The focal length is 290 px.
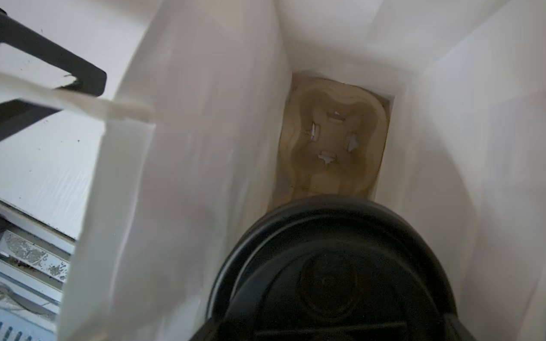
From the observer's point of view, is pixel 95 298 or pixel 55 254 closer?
pixel 95 298

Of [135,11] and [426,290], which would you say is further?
[135,11]

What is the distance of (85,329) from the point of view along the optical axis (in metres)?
0.09

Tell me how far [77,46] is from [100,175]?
1.162 feet

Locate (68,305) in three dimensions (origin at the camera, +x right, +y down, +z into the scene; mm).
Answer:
(-52, 33, 88)

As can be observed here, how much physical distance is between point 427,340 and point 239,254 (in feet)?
0.20

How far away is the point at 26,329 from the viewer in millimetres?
370

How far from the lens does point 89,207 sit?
0.284 feet

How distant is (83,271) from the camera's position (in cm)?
9.0

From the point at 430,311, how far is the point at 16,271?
0.44m

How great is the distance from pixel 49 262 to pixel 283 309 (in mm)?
376

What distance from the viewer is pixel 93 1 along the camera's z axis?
37.0cm

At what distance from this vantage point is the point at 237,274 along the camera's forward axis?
9.4 centimetres

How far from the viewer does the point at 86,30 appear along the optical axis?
1.213 feet

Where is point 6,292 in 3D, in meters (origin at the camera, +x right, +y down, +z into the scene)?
(-0.277, 0.122, 0.373)

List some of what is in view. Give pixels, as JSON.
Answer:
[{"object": "cup", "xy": [331, 297]}, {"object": "carrier", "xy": [331, 139]}]

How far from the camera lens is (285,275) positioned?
8.5 centimetres
